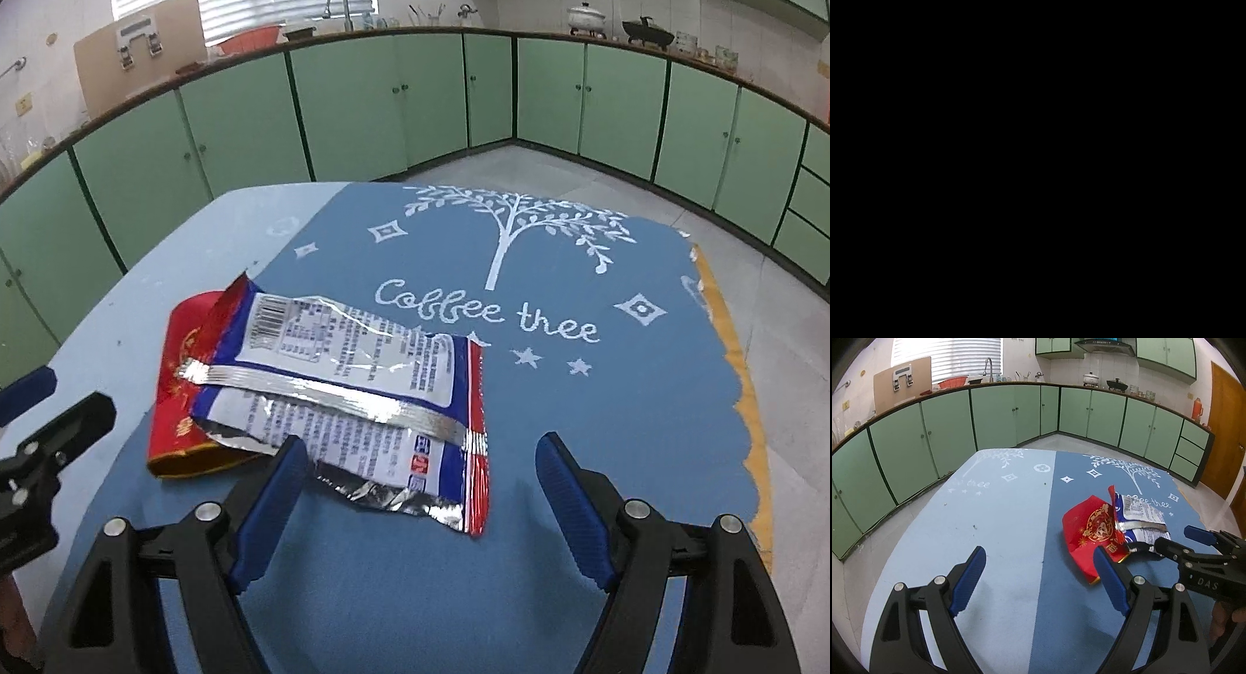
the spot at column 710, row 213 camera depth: 124.4 centimetres
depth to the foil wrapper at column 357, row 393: 12.9 centimetres
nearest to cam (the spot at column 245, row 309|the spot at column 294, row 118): the spot at column 245, row 309
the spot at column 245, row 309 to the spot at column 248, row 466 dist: 7.1 centimetres
